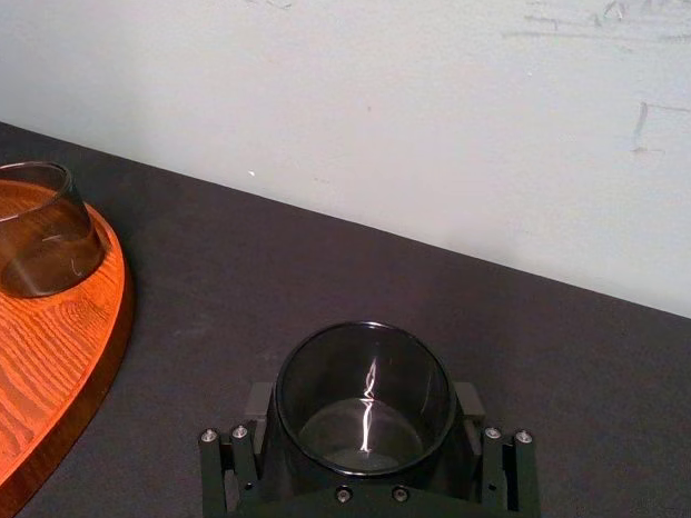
What depth does the camera see the point at (91,236) at?
296 mm.
What is the distance between the camera and the point at (326,420)?
199 mm.
What distance is there between the point at (658,135) and the point at (425,159)?
132 mm.
What's the camera's distance to the point at (372,329)?
190 mm.
